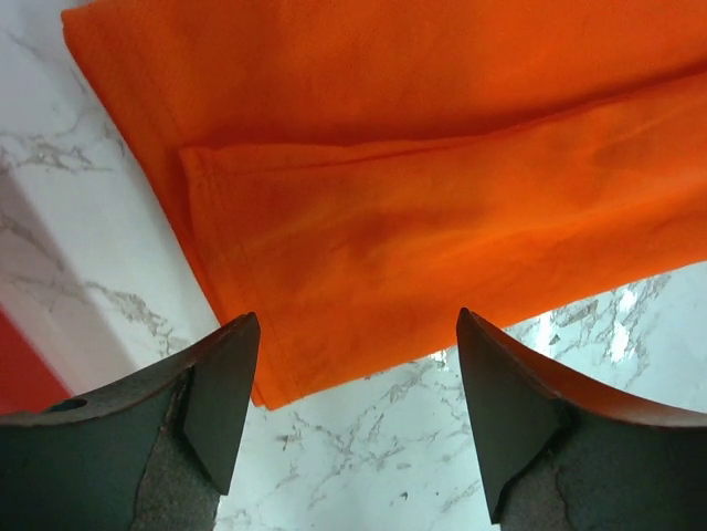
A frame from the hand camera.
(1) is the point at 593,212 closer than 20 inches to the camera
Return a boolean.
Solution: True
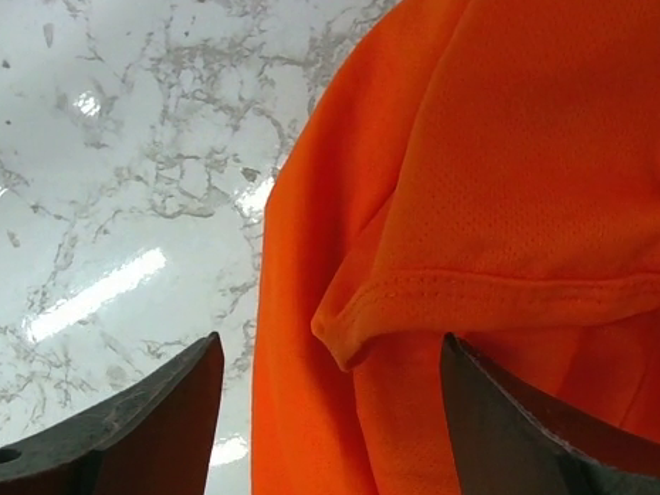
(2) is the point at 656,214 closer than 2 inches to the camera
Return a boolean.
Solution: False
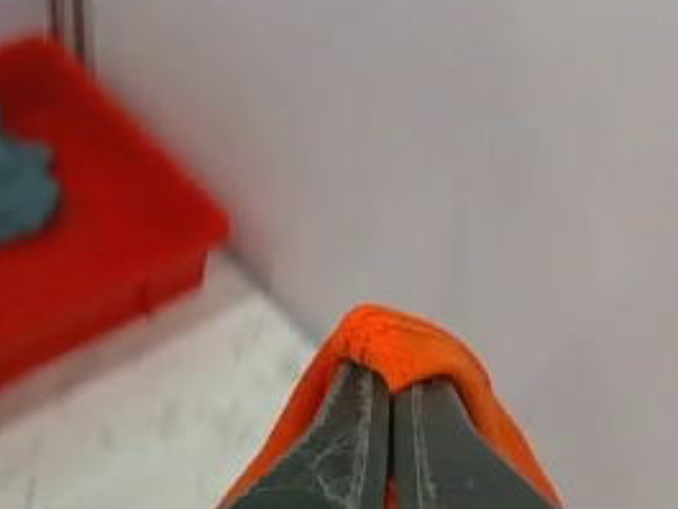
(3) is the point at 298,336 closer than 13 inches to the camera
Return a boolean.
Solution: False
